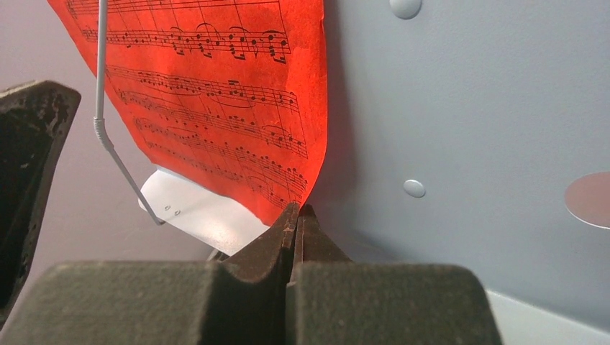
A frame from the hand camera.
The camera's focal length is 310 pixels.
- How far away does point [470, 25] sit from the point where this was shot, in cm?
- Around 7.3 cm.
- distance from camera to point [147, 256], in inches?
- Around 25.9 in.
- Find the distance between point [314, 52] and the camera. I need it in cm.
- Around 9.3 cm.
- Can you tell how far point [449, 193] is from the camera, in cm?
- Around 10.5 cm.
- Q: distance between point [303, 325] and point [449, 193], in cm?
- Around 9.0 cm.
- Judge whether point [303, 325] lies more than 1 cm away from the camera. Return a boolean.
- True
